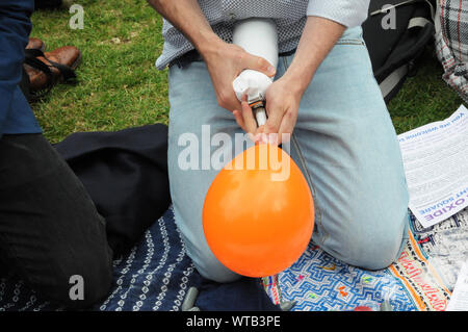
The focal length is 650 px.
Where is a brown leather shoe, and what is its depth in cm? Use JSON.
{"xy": [54, 68], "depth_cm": 186.4}
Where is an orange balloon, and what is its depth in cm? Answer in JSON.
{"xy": [259, 212], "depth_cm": 99.8}
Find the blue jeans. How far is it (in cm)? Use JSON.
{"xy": [318, 150], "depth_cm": 129.9}
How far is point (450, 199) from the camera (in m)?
1.387
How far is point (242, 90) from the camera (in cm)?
112.5
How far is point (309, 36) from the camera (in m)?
1.215
